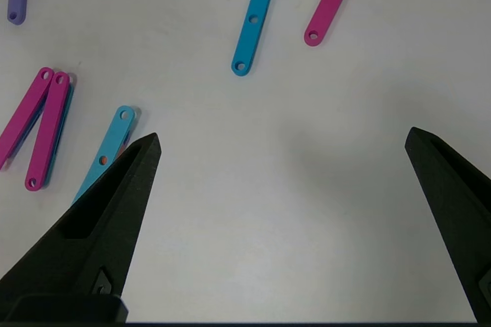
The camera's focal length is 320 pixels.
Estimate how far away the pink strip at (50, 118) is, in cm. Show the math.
Real span ≈ 12.8 cm
Edge pixels: (32, 190), (63, 72)
Span in pixels = sqrt((63 - 32)^2 + (190 - 72)^2) = 122 px
Depth = focal length * real span / span in pixels = 320 * 12.8 / 122 = 33.6 cm
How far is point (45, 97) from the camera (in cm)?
34.8
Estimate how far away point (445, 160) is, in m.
0.10
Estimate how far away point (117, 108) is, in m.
0.34
